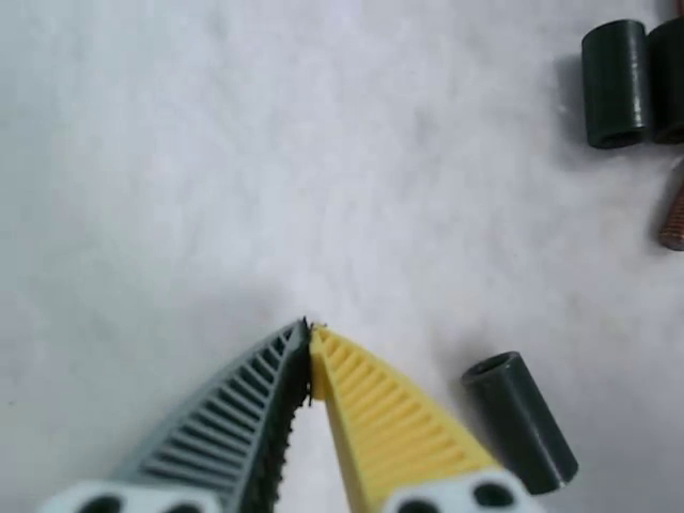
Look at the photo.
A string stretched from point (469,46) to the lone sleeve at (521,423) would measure 116 millimetres.
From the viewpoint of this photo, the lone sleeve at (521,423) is 128 millimetres away.
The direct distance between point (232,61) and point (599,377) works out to 149 millimetres.
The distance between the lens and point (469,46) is 158 millimetres.
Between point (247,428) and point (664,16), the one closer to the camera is point (247,428).
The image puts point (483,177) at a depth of 152 millimetres.
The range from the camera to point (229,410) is 94 millimetres.
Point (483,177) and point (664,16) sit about 86 millimetres from each other.
